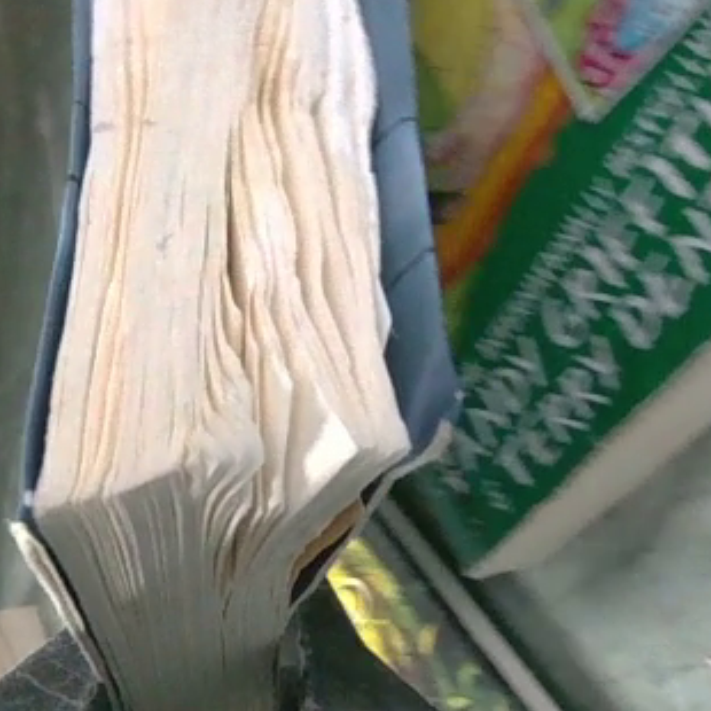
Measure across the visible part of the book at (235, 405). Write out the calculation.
True span ≈ 3.4 cm
Opposite edges: (35, 386), (448, 426)
Span in the image = √((448 - 35)² + (426 - 386)²) = 415 px
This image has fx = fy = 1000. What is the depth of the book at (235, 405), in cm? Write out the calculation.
Depth = focal length · true span / span in the image = 1000 · 3.4 / 415 = 8.2 cm
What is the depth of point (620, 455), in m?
0.188
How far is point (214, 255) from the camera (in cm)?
8.4
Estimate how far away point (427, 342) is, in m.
0.086
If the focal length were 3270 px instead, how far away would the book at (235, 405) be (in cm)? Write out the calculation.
Depth = focal length · true span / span in the image = 3270 · 3.4 / 415 = 26.8 cm
